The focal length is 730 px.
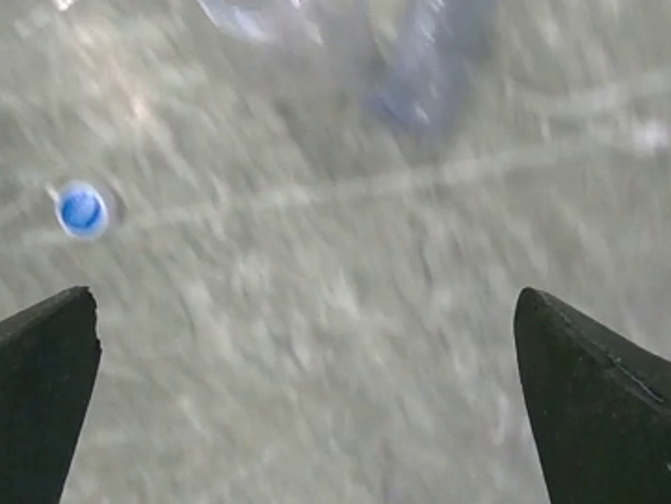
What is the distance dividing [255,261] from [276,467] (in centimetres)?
12.6

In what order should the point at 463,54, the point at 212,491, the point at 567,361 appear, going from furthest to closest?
the point at 212,491
the point at 463,54
the point at 567,361

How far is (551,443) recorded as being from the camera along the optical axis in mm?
128

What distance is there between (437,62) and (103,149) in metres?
0.192

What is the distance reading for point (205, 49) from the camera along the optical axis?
0.393 metres

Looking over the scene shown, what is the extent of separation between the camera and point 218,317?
42.5 cm

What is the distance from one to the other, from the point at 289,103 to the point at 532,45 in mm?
133

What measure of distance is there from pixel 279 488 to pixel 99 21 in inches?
11.37

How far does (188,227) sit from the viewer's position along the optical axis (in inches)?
16.33

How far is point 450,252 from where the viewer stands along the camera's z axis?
15.98 inches

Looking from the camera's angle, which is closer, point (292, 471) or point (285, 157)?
point (285, 157)

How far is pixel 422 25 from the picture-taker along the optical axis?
38.2 centimetres

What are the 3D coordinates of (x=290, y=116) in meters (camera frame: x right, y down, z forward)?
(-0.024, -0.074, 0.397)

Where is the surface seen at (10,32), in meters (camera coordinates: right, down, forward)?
(-0.182, -0.123, 0.400)

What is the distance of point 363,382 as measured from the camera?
0.426m

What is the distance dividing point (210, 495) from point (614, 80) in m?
0.332

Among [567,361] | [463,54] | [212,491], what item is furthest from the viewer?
[212,491]

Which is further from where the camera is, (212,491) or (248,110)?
(212,491)

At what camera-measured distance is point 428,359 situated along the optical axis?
42.0 cm

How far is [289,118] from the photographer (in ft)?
1.304

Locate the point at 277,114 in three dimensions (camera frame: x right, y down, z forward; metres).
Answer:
(-0.032, -0.075, 0.398)

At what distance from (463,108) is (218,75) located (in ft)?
0.441

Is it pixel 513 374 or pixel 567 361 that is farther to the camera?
pixel 513 374
